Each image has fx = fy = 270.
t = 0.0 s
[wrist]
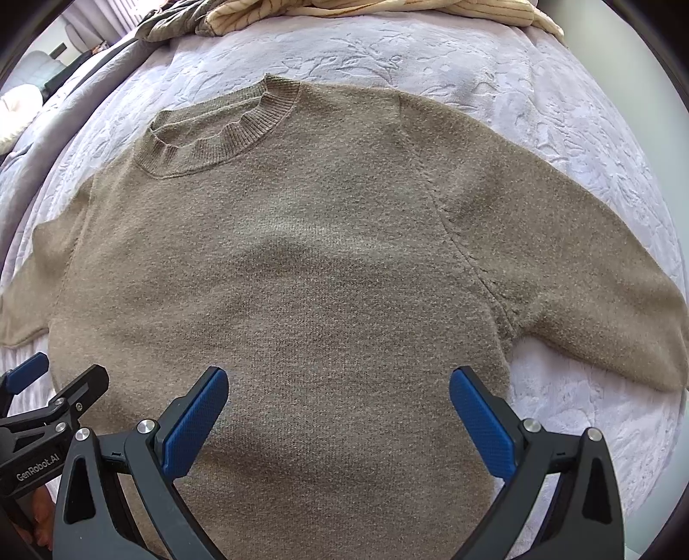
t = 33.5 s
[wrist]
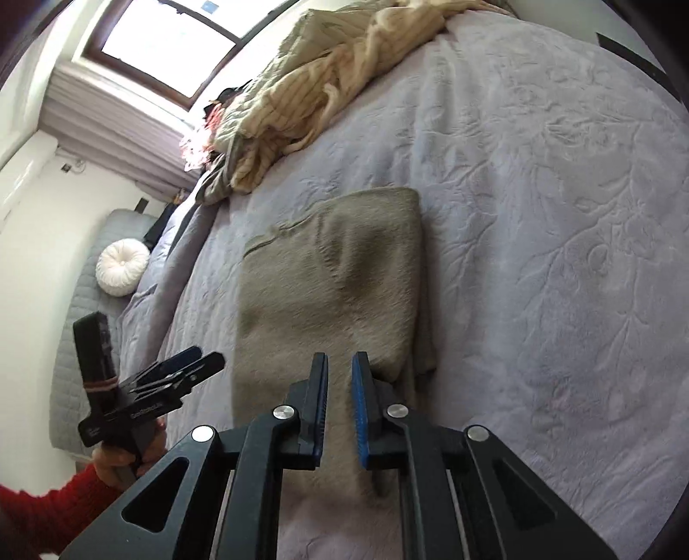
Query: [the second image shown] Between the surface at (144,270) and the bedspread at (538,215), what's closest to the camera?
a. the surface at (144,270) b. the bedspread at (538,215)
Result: b
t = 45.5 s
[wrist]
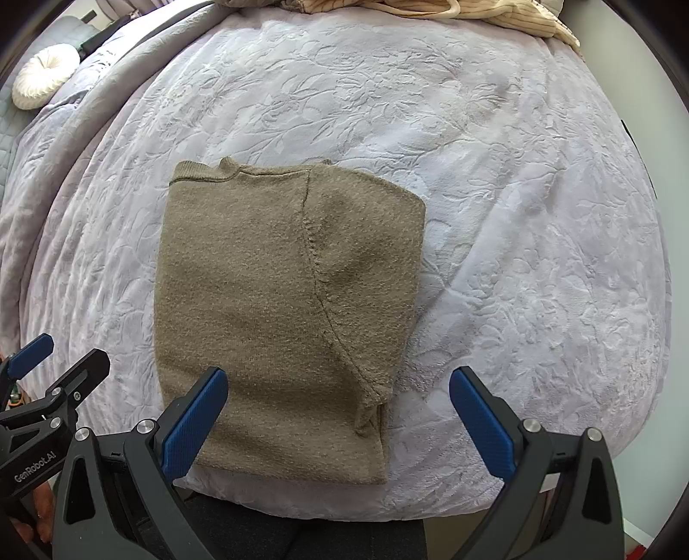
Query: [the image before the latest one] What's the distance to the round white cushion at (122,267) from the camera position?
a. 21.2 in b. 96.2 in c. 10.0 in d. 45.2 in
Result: d
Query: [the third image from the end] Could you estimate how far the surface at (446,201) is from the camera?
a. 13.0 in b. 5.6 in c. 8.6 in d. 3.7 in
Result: b
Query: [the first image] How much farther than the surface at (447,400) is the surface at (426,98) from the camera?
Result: 1.1 in
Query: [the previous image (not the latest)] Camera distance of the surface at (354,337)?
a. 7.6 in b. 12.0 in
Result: a
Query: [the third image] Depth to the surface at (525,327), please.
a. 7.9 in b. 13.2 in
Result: a
